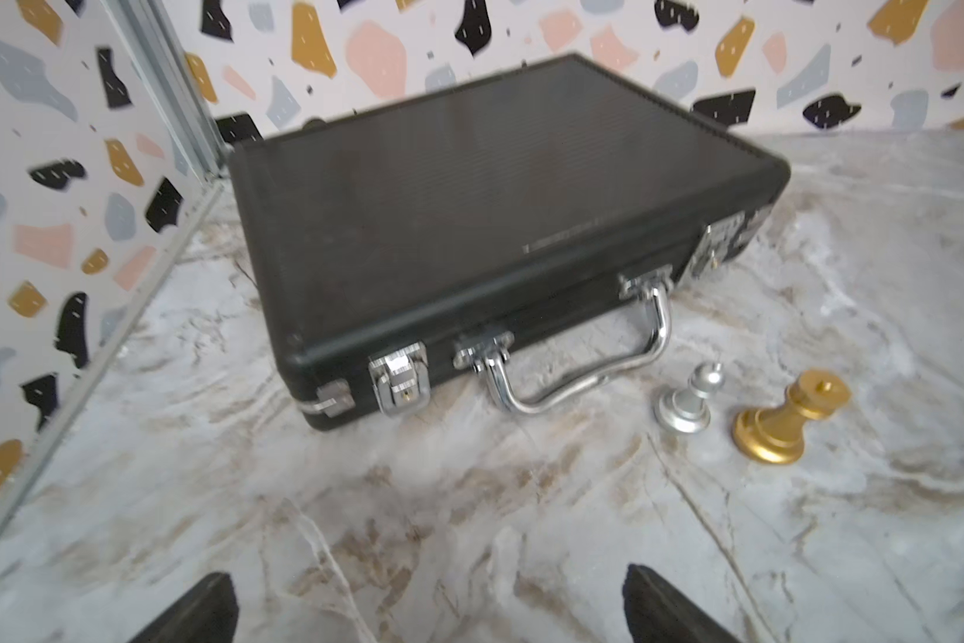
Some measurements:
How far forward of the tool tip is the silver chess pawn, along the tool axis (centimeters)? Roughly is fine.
10
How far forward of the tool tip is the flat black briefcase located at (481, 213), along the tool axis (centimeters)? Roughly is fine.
16
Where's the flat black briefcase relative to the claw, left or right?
right
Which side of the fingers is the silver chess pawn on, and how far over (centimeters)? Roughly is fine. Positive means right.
13
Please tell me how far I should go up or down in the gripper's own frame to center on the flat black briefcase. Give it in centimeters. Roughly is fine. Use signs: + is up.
6
